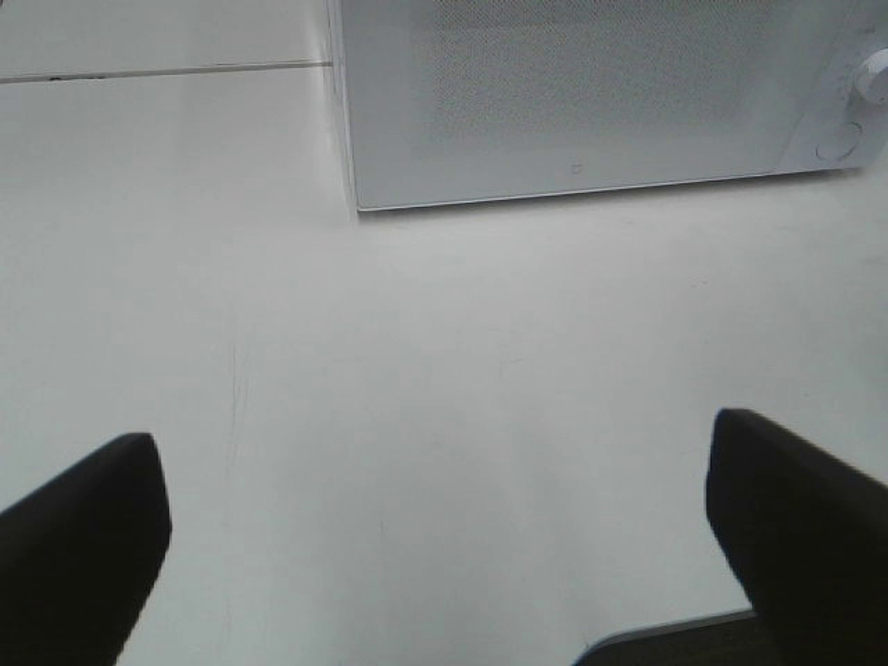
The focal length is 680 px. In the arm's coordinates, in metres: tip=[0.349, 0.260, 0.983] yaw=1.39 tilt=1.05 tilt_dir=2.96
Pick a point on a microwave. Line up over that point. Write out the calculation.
Microwave: pixel (479, 100)
Going straight down, the gripper lands: below the picture
Gap right in the picture ≈ 0.032 m
Gap up in the picture ≈ 0.366 m
Picture right, in the arm's axes = (cos(yaw), sin(yaw)) = (cos(1.39), sin(1.39)) = (0.180, 0.984)
Picture up, in the arm's axes = (-sin(yaw), cos(yaw)) = (-0.984, 0.180)
Move = gap right × picture right + gap up × picture up = 0.032 × (0.180, 0.984) + 0.366 × (-0.984, 0.180) = (-0.354, 0.097) m
New position = tip + move = (0.349, 0.260) + (-0.354, 0.097) = (-0.005, 0.357) m
Distance to move = √((-0.354)² + 0.097²) = 0.367 m
Already lined up (within 0.02 m)? 0.367 ≥ 0.02, so no
